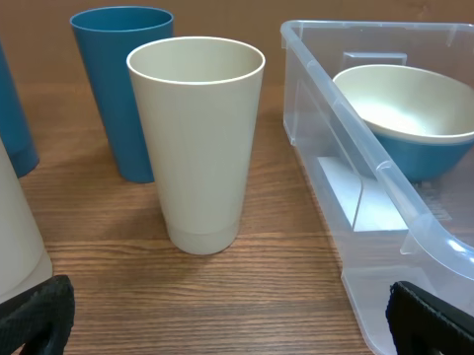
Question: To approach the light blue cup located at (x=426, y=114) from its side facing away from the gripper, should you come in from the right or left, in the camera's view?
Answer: Right.

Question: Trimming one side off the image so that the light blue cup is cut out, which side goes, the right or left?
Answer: Right.

